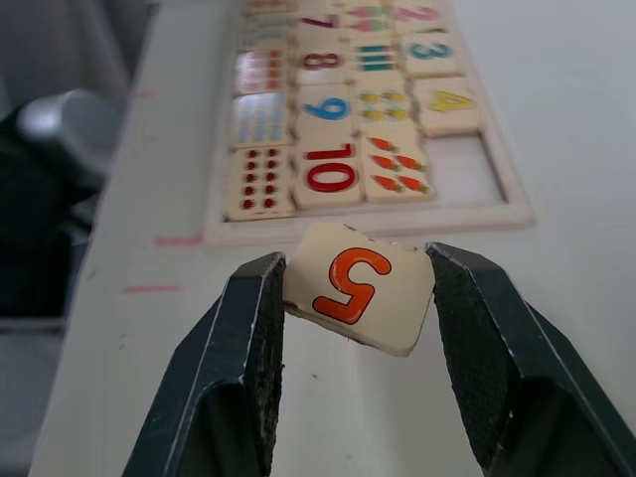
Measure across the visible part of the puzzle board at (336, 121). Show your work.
Actual span ≈ 13.0 cm
Edge pixels: (218, 121), (496, 121)
Span in pixels = 496 − 218 = 278 px
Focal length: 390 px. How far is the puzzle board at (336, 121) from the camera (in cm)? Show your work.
Depth = focal length × actual span ÷ span in pixels = 390 × 13.0 ÷ 278 = 18.2 cm
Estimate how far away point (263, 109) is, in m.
0.19
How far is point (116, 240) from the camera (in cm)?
16.0
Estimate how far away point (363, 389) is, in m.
0.12
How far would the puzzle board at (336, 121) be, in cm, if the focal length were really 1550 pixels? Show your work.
Depth = focal length × actual span ÷ span in pixels = 1550 × 13.0 ÷ 278 = 72.5 cm
